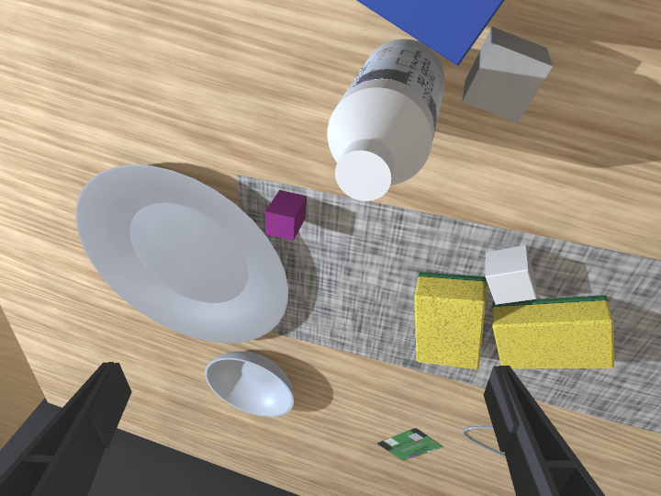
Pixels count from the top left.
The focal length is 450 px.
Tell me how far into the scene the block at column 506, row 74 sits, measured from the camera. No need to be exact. 28 cm
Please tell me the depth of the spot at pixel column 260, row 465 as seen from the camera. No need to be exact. 84 cm
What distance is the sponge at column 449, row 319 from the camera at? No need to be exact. 43 cm
